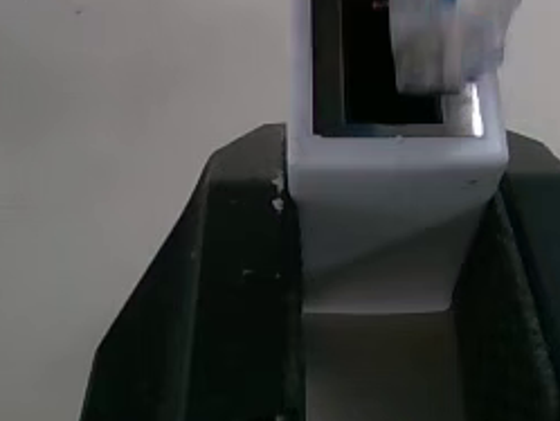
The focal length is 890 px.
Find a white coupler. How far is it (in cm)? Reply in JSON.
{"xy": [385, 217], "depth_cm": 7.9}
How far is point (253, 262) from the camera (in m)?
0.069
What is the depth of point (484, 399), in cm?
7.5
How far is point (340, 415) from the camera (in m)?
0.089
